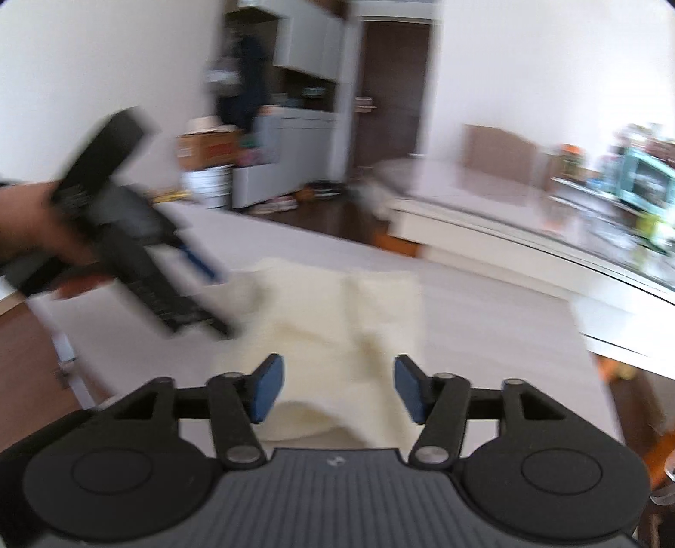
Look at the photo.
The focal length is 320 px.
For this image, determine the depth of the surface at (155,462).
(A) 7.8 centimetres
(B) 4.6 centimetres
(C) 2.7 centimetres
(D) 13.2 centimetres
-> (B)
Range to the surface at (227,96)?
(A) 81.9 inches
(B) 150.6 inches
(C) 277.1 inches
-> (A)
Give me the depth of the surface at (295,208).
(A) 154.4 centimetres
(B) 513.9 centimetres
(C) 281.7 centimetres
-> (C)
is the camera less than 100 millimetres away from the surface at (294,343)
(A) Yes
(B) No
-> (B)
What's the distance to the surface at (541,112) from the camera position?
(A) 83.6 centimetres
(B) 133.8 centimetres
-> (B)
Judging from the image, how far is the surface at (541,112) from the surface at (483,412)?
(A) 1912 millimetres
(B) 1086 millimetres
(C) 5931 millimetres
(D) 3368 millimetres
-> (A)
